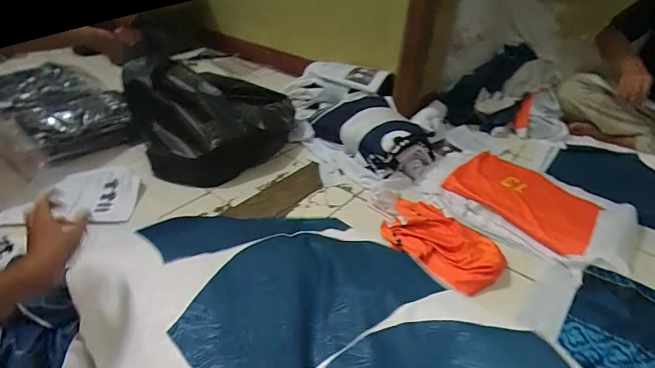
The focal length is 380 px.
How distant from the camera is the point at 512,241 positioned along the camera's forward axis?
1010mm

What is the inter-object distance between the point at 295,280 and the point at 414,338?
218mm

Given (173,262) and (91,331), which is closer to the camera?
(91,331)

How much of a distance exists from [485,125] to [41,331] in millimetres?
1575

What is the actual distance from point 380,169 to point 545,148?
0.695m

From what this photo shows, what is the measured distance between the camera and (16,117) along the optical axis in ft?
4.109

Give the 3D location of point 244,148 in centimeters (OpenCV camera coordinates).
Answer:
(-26.9, -11.4, 124.8)

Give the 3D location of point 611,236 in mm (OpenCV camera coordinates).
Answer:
(729, 136, 989)

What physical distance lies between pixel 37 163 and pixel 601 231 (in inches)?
62.44

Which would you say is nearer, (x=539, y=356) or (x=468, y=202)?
(x=539, y=356)

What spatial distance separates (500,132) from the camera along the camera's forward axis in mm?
1542

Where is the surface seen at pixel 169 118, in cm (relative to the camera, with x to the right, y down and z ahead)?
(-48.3, -20.0, 117.7)

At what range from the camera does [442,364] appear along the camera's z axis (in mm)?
517

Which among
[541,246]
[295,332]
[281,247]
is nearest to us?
[295,332]

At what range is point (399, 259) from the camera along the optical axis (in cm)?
70.0

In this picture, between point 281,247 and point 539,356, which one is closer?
point 539,356

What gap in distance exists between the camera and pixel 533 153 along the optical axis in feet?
4.759

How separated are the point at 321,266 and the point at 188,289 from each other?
0.752 ft

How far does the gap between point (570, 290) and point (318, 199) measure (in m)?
0.651

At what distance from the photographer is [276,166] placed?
1229mm

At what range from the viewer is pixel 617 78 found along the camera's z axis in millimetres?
1291

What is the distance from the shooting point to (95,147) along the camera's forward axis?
1224 millimetres

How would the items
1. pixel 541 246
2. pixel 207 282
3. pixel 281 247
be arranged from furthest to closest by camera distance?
pixel 541 246 → pixel 281 247 → pixel 207 282
